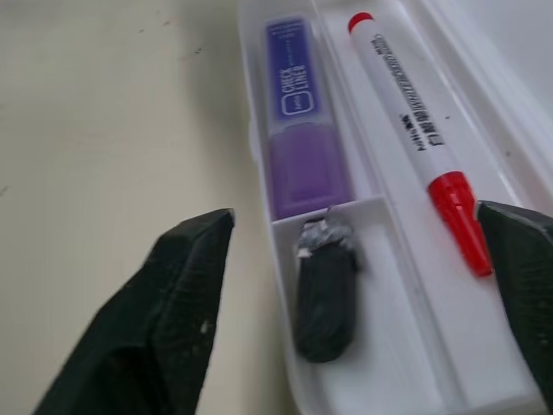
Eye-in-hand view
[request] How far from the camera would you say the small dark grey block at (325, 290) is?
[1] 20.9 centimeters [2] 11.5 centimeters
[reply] [2]
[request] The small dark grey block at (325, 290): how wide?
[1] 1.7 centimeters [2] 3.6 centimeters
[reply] [1]
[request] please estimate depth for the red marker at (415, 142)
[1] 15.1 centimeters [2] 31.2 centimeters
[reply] [1]
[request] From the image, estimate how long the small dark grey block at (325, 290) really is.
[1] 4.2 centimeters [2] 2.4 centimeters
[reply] [1]
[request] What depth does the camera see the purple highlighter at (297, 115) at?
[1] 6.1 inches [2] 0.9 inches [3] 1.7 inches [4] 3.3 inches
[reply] [1]
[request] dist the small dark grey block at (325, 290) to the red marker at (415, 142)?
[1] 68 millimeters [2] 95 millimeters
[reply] [1]
